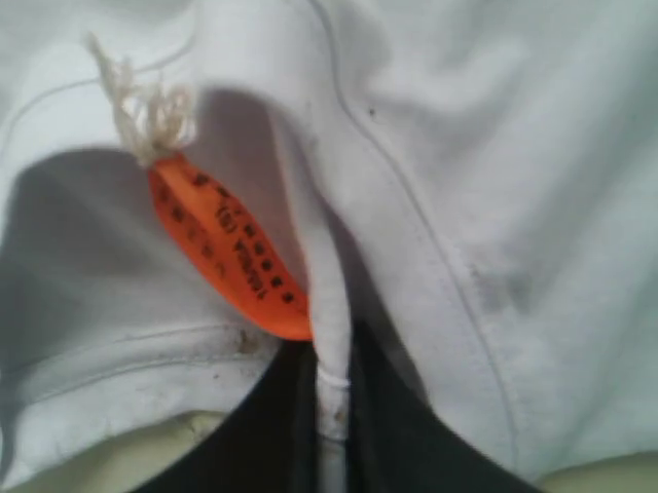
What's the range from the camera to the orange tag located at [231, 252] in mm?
101 millimeters
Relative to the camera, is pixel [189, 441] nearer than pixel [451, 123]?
no
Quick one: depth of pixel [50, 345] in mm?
122 millimeters
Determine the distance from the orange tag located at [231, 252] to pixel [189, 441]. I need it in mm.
57 millimeters
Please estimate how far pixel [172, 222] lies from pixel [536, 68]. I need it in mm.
82 millimeters
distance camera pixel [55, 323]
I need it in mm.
121 millimeters
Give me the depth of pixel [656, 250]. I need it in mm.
113 millimeters
